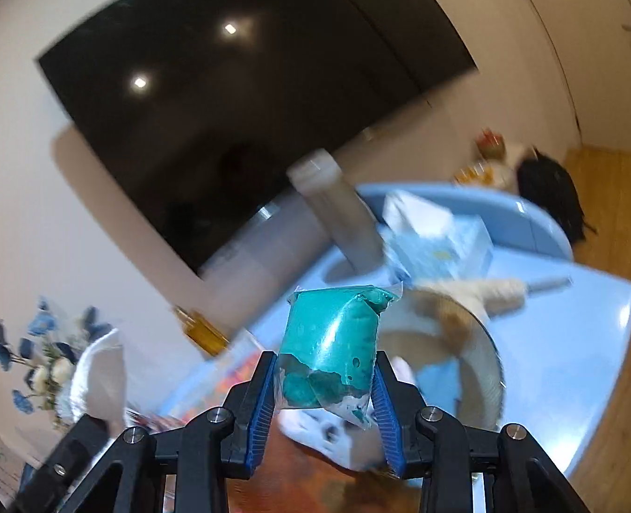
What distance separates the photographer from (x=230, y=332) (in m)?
0.59

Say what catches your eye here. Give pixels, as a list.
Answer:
- teal-filled clear plastic pouch (333, 333)

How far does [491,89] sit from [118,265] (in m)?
1.35

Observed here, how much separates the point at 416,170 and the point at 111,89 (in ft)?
2.46

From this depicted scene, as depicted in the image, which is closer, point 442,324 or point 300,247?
point 442,324

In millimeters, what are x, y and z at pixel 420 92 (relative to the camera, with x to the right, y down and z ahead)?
(248, -404, 585)

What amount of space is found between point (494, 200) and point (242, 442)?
385 mm

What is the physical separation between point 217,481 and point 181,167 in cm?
44.2

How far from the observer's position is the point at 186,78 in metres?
0.37

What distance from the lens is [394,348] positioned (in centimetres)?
31.5

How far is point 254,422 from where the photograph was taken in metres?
0.07

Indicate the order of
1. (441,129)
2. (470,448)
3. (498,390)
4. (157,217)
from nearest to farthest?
(470,448) < (498,390) < (157,217) < (441,129)

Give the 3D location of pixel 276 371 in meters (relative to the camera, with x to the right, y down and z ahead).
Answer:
(-0.015, 0.044, 0.104)

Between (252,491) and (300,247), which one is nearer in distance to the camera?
(252,491)

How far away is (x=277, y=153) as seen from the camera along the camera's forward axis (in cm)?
46.7

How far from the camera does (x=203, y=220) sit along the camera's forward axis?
0.43m

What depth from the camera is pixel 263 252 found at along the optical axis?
0.59 metres

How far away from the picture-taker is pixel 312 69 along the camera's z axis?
1.526 ft
